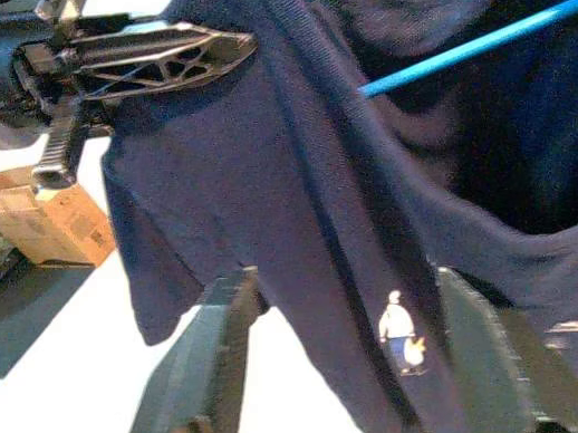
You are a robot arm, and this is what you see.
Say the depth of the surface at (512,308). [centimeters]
8.8 centimeters

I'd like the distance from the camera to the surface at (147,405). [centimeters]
7.3 centimeters

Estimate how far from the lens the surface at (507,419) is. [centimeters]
7.3 centimeters

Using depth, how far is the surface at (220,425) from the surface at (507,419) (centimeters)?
4.8 centimeters

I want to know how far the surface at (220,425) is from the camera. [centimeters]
7.6 centimeters

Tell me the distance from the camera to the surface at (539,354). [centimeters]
7.7 centimeters

